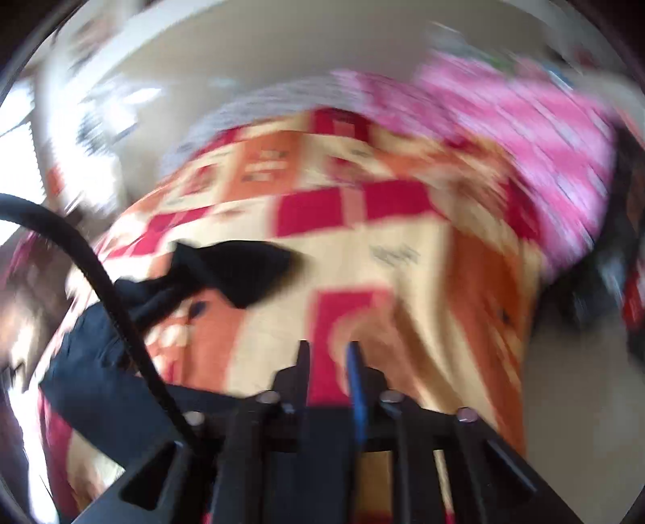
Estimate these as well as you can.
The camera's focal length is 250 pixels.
**How much is the distance from the blanket located at x=403, y=241 to pixel x=363, y=411 in centimeters? Reply in plain English.**
It comes to 27.0 cm.

